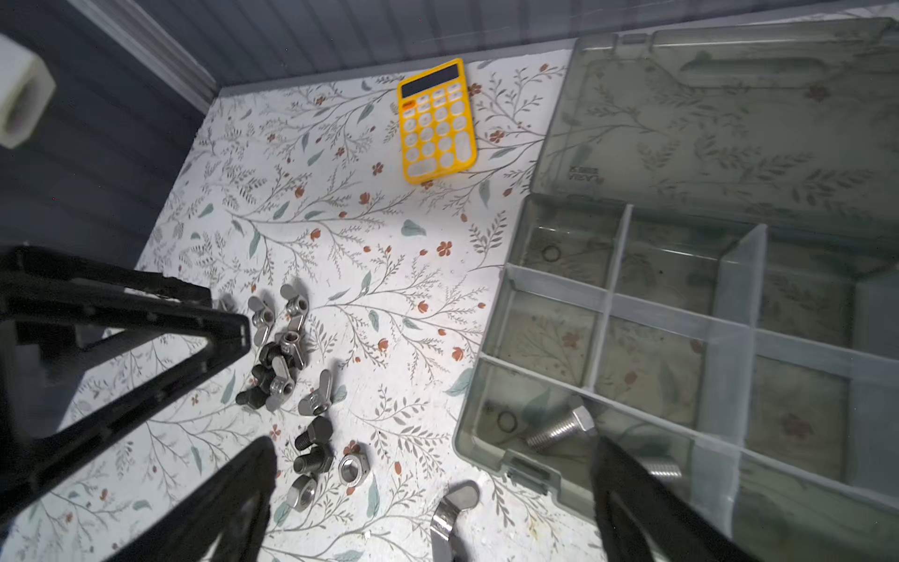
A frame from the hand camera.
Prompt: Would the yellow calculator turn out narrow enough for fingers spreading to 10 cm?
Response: Yep

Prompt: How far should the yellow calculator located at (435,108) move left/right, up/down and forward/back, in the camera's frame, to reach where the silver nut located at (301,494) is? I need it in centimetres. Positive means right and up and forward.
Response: (-11.7, -36.1, -9.8)

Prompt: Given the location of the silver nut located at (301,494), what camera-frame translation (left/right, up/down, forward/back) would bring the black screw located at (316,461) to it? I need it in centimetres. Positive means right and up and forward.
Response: (-0.9, -2.1, -1.2)

